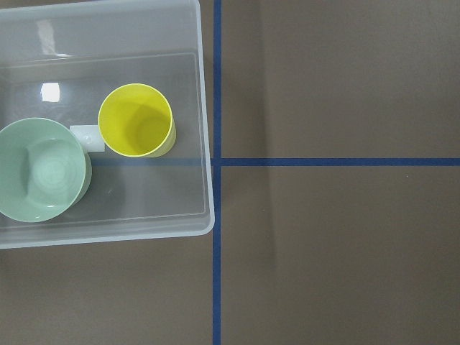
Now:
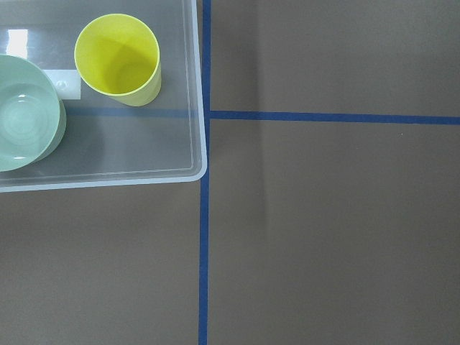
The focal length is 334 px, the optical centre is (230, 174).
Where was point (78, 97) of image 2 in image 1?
[102, 149]
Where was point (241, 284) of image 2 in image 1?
[253, 323]
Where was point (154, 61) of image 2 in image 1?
[168, 119]
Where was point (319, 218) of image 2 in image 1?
[327, 260]
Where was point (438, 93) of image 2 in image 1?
[444, 135]
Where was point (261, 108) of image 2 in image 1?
[269, 155]
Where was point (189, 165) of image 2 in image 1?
[202, 210]
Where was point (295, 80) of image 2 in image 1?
[300, 128]
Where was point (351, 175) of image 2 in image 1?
[358, 217]
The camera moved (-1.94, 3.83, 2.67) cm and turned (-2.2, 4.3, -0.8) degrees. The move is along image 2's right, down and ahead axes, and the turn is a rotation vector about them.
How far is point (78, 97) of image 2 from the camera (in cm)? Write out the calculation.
In image 1: (102, 149)
Lens distortion: small
With the camera's turn undone = (102, 149) rotated by (2.2, -4.3, 0.8) degrees = (72, 133)
Parallax in y = 133 - 97 = 36 px
Pixels from centre = 133 - 174 = -41 px
Depth = (focal length * move down - pixels from centre * move ahead) / parallax = (334 * 3.83 - (-41) * 2.67) / 36 = (1279.22 - (-109.47)) / 36 = 1388.69 / 36 = 38.6 cm
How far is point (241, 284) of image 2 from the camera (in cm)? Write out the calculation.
In image 1: (253, 323)
Lens distortion: small
With the camera's turn undone = (253, 323) rotated by (2.2, -4.3, 0.8) degrees = (226, 308)
Parallax in y = 308 - 284 = 24 px
Pixels from centre = 308 - 174 = 134 px
Depth = (focal length * move down - pixels from centre * move ahead) / parallax = (334 * 3.83 - 134 * 2.67) / 24 = (1279.22 - 357.78) / 24 = 921.44 / 24 = 38.4 cm
